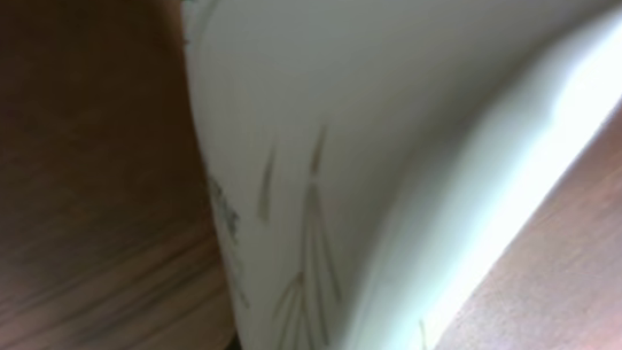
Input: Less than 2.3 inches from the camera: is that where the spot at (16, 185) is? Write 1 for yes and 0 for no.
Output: 0
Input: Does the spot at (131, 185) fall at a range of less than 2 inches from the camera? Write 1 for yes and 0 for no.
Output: 0
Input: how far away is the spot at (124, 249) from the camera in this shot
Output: The spot at (124, 249) sits about 4.2 inches away.
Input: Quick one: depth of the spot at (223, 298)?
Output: Estimated at 5.0 inches.
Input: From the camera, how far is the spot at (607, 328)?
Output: 10.8 inches, roughly.
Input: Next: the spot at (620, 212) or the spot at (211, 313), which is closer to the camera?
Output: I'd say the spot at (211, 313).
